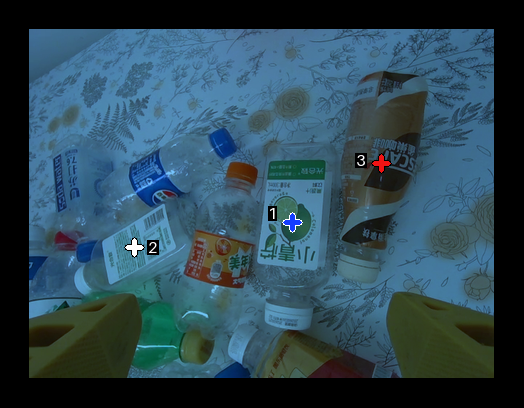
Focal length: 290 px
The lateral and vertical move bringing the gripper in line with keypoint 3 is 8.8 cm right and 0.5 cm up.
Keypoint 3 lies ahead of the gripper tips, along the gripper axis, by 13.3 cm.
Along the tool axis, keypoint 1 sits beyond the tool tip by 14.1 cm.
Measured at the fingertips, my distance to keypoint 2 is 25.0 cm.
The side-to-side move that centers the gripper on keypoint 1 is 2.5 cm right.
